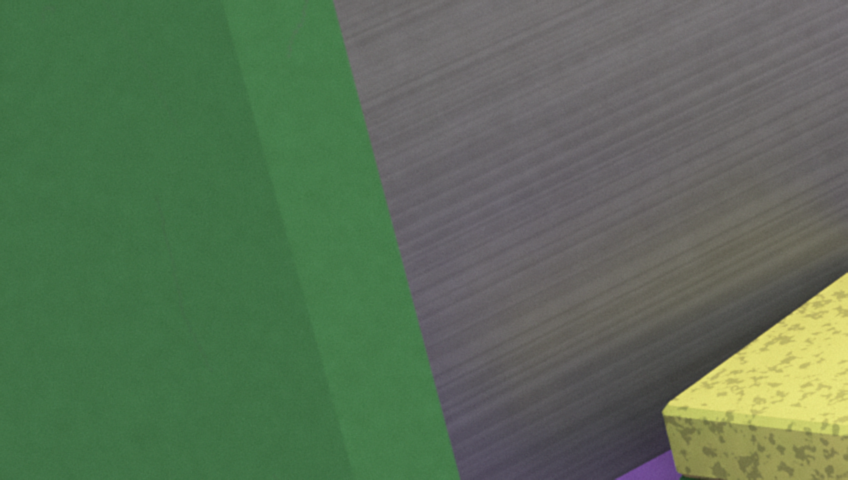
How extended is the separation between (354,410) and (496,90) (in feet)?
1.262

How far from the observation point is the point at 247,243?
484 mm

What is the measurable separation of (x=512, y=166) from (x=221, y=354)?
38.0cm

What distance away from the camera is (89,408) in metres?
0.528

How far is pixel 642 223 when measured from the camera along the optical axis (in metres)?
0.900

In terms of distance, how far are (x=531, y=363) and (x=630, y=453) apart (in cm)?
4.4

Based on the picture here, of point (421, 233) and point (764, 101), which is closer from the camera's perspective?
point (421, 233)

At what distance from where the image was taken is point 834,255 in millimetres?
940

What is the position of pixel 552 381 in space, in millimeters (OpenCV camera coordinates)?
(34, 38, 891)

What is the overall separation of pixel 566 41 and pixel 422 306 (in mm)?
80

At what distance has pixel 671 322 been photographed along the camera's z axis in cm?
91.1

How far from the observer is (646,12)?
890 mm

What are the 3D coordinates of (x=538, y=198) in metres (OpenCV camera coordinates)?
(0.030, -0.011, 0.880)

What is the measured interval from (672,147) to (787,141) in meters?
0.040

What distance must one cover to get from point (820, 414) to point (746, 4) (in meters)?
0.125

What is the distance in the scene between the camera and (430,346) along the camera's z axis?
86.7 cm

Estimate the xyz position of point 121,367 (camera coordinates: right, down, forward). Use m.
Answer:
(-0.047, 0.020, 0.518)

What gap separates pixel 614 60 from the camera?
34.91 inches

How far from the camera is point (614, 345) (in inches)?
35.47
